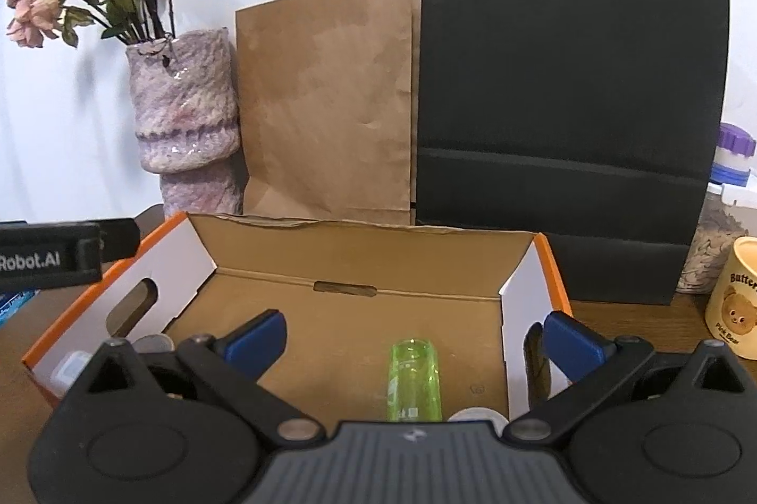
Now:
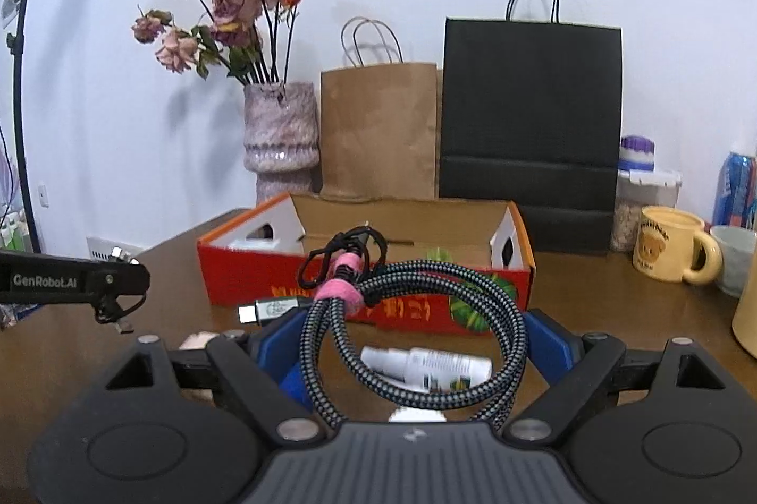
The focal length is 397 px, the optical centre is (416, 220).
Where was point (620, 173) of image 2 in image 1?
[711, 187]
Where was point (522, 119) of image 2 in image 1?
[565, 88]
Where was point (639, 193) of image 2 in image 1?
[726, 216]
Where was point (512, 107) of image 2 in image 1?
[548, 66]
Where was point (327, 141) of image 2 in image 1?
[247, 115]
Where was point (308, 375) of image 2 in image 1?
on the gripper
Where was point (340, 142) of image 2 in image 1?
[264, 117]
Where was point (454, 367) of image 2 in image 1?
out of view
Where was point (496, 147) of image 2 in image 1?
[516, 136]
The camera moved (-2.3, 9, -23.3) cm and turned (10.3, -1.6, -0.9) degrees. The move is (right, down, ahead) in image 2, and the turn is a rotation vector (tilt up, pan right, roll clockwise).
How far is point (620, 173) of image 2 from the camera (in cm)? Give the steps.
Same point in image 1: (711, 187)
Lens distortion: too large to triangulate
Depth: about 50.4 cm
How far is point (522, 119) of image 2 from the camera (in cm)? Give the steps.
Same point in image 1: (565, 88)
Lens distortion: too large to triangulate
Depth: about 51.6 cm
